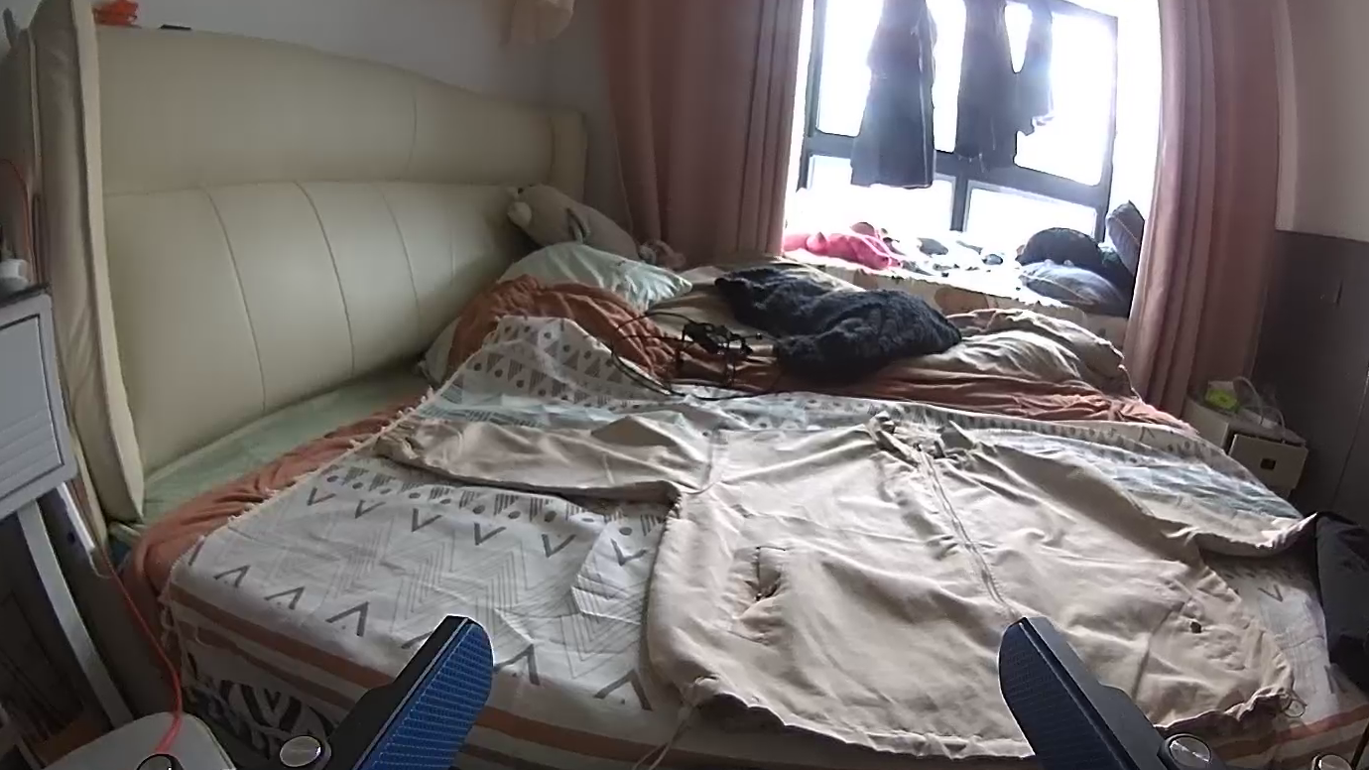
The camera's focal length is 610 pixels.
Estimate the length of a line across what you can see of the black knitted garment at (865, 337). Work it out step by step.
True span ≈ 50.6 cm
Opposite edges: (734, 313), (940, 351)
Span in the image = √((940 − 734)² + (351 − 313)²) = 209 px
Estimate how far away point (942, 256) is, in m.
2.290
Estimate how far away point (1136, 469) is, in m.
0.940
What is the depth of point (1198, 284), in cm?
155.5
